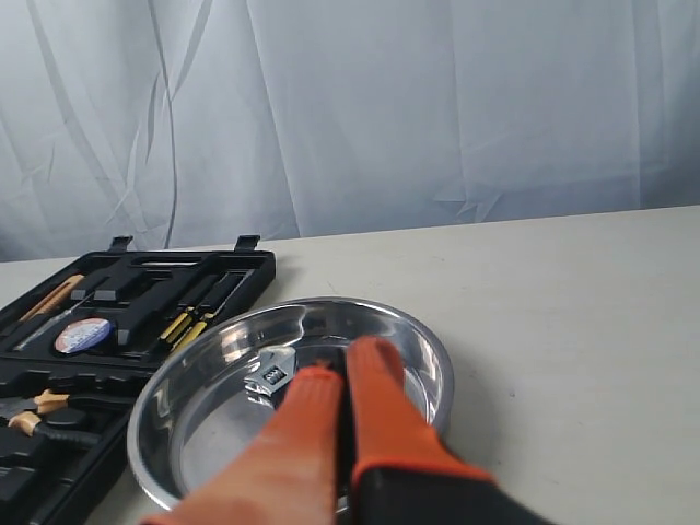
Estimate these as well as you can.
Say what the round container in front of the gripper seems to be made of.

It seems to be made of shiny metal, probably stainless steel.

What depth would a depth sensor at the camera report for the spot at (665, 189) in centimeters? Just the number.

75.4

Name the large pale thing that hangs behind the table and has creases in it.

A plastic sheet or curtain

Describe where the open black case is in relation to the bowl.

The open black case is next to the bowl, on its left.

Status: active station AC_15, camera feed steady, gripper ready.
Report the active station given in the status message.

AC_15

